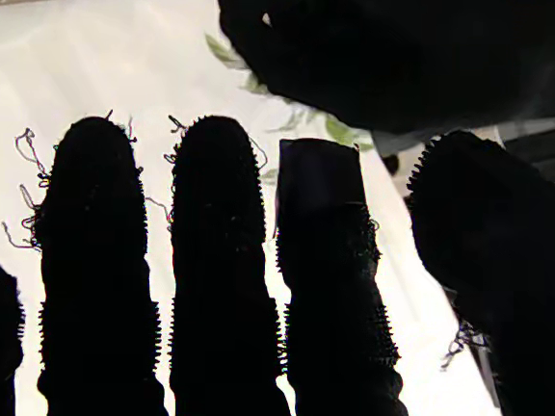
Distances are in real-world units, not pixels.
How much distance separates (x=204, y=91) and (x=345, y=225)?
25.18 inches

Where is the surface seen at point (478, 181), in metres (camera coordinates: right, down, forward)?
(0.028, -0.004, 0.076)

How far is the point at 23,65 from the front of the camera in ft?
1.728

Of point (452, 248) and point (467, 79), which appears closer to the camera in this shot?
point (452, 248)

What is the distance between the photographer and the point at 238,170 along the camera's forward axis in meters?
0.108

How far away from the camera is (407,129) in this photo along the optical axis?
0.231 metres

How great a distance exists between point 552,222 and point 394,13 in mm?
158

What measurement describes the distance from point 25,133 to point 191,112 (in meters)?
0.235

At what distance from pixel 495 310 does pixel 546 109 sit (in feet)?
0.594

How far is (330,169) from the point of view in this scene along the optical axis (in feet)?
0.385

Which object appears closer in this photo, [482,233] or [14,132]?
[482,233]

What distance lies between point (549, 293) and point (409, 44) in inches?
6.61

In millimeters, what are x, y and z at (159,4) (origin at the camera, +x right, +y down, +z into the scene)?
(-161, -276, 699)

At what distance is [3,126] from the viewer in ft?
1.627

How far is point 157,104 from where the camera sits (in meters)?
0.655

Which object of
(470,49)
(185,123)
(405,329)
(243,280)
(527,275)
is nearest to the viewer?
(527,275)

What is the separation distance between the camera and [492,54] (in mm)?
210

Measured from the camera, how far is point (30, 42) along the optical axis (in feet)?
1.763

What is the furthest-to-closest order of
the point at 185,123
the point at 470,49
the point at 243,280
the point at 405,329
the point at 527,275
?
the point at 405,329 → the point at 185,123 → the point at 470,49 → the point at 243,280 → the point at 527,275

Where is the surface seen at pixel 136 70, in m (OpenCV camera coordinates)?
(-0.177, -0.172, 0.643)

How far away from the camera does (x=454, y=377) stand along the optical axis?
108.8 cm

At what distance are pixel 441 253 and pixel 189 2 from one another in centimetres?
74.9

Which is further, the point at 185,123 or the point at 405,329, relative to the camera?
the point at 405,329
